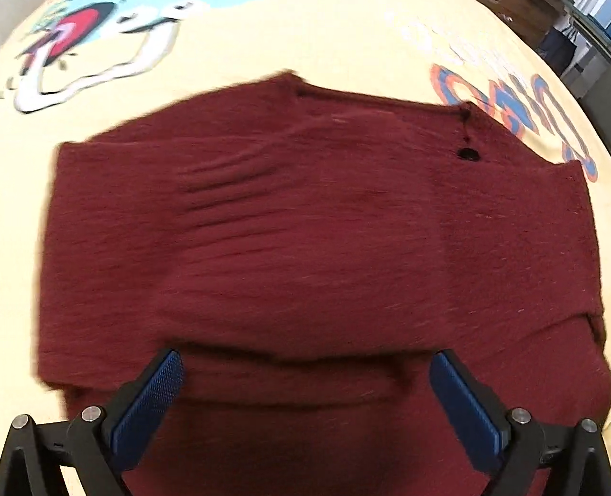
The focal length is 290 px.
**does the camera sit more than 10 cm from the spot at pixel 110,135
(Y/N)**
Y.

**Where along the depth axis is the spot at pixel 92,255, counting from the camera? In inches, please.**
Approx. 5.5 in.

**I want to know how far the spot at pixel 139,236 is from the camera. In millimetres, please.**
Approx. 146 mm.

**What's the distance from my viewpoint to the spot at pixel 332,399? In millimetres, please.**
Approx. 135 mm.

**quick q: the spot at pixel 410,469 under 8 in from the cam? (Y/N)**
Y.

